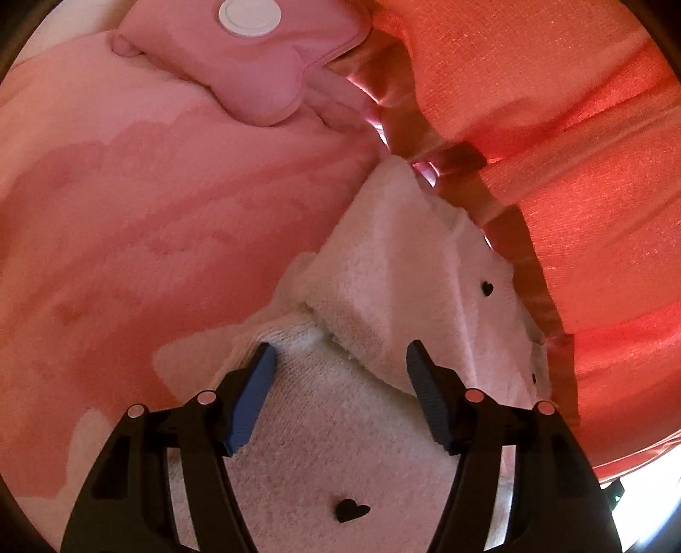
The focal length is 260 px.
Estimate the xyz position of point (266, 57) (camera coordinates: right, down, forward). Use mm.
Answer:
(-53, -158, 134)

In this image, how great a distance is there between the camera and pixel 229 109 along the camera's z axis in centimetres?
14.4

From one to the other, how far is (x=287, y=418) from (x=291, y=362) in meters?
0.027

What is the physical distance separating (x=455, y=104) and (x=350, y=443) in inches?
9.75

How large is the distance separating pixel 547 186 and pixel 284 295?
25.7 centimetres

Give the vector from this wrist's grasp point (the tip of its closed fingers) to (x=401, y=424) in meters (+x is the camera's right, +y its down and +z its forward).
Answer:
(0.037, 0.053, 0.007)

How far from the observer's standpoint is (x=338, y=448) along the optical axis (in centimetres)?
11.1

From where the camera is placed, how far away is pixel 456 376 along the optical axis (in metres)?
0.085

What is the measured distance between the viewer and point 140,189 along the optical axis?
0.097 metres

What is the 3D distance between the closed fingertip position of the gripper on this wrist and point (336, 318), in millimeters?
17

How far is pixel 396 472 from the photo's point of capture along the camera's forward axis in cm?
12.1

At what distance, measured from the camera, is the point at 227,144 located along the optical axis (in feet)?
0.455

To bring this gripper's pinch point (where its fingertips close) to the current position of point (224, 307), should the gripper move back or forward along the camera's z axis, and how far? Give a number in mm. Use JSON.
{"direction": "back", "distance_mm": 23}

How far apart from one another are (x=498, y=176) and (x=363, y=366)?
8.33 inches

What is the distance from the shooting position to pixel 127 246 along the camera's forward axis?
8.7 centimetres

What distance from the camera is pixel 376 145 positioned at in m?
0.237

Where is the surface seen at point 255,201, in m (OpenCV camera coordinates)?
(-0.047, -0.043, 0.138)

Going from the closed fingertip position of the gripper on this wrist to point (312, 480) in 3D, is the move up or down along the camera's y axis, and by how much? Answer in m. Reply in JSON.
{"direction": "down", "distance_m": 0.061}

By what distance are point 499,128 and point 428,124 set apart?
0.220 feet

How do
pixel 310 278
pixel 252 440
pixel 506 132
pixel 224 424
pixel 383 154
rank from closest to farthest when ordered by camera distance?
1. pixel 224 424
2. pixel 252 440
3. pixel 310 278
4. pixel 506 132
5. pixel 383 154

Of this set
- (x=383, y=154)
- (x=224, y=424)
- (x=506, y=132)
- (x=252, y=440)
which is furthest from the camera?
(x=383, y=154)

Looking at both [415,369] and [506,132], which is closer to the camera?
[415,369]

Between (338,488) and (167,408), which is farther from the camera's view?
(338,488)

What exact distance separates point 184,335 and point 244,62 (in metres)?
0.179

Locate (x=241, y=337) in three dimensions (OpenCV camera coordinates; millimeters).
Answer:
(-42, 26, 105)

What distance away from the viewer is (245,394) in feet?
0.259

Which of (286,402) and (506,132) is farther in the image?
(506,132)
